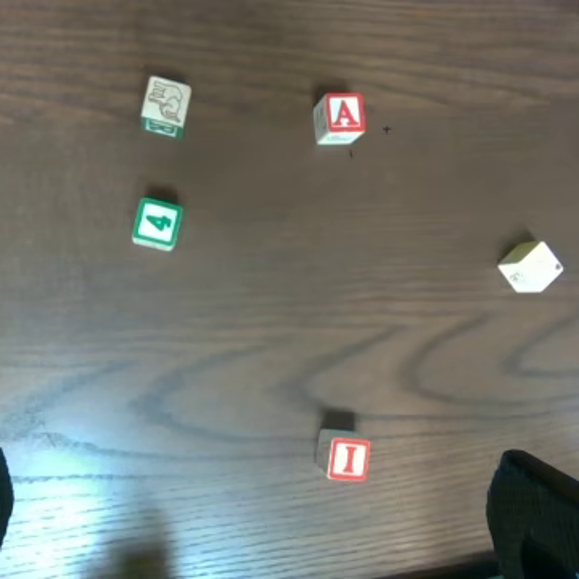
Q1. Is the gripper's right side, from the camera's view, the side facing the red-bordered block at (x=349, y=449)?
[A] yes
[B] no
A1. [A]

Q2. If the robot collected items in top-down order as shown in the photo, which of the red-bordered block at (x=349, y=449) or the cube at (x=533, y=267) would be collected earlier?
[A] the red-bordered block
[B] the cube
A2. [B]

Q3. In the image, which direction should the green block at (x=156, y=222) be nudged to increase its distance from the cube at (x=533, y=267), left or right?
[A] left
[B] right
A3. [A]

